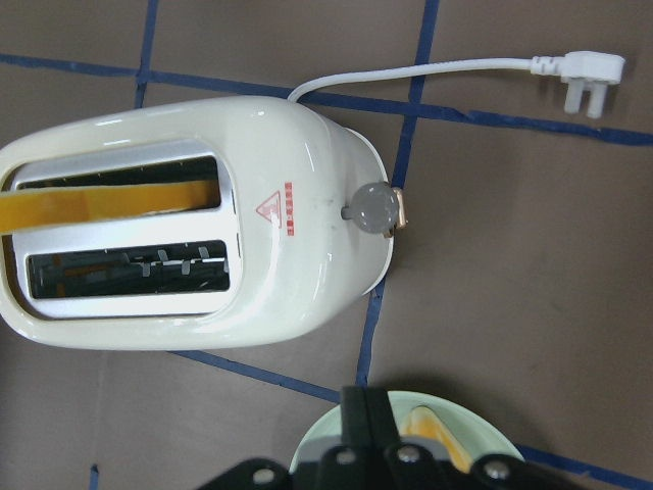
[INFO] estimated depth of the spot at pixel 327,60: 37.5 centimetres
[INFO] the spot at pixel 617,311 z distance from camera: 33.1 centimetres
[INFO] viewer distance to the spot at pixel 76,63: 44.1 centimetres
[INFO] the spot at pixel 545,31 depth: 33.0 centimetres
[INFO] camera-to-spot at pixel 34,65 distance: 45.4 centimetres
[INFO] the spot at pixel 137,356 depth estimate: 44.6 centimetres
